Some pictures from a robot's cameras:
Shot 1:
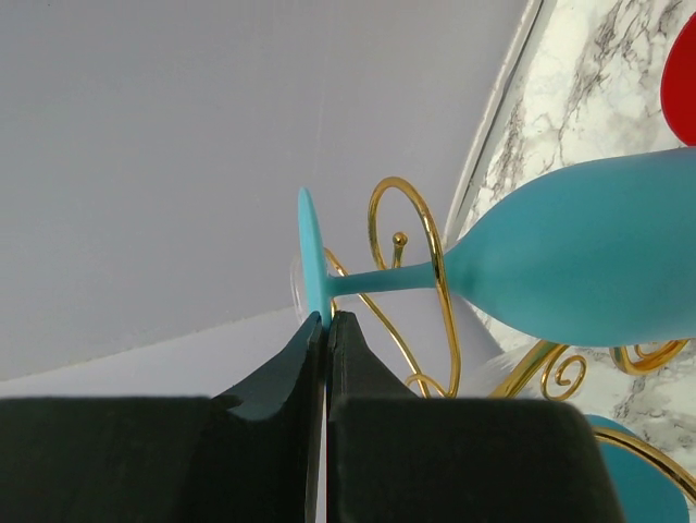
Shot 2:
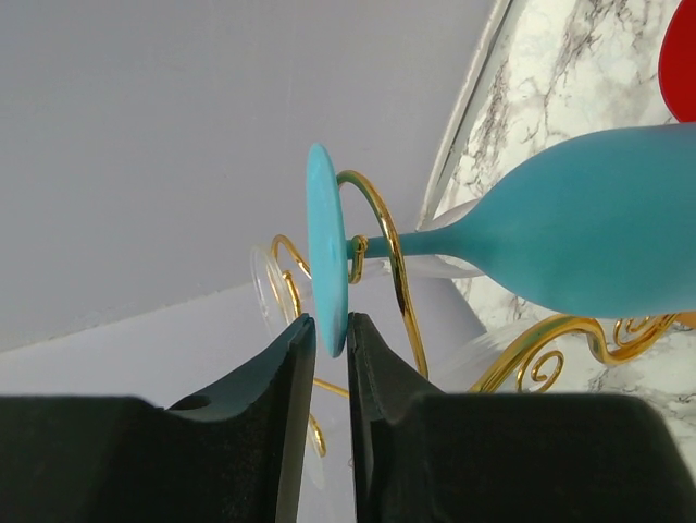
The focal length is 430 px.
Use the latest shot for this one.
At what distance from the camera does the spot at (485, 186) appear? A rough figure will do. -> From where the picture was taken, the spot at (485, 186) is about 22 in away.
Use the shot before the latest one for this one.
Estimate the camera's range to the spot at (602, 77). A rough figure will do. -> From where the picture was taken, the spot at (602, 77) is about 17 in away.
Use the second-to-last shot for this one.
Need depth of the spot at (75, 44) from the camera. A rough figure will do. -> The spot at (75, 44) lies at roughly 14 in from the camera.
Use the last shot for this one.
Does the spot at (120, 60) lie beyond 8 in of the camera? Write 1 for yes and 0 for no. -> 1
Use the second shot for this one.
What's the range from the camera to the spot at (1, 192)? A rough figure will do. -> As far as I can tell, the spot at (1, 192) is 16 in from the camera.
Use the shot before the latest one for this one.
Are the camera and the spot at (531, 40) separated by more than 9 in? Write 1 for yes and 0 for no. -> 1
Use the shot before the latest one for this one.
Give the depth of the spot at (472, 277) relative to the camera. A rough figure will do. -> Looking through the camera, the spot at (472, 277) is about 7 in away.
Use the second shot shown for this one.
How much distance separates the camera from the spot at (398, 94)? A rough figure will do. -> The spot at (398, 94) lies at roughly 21 in from the camera.
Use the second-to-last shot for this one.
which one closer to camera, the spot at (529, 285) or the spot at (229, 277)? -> Between the spot at (529, 285) and the spot at (229, 277), the one that comes first in depth is the spot at (529, 285).
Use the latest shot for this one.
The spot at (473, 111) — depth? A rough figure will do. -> The spot at (473, 111) sits 22 in from the camera.
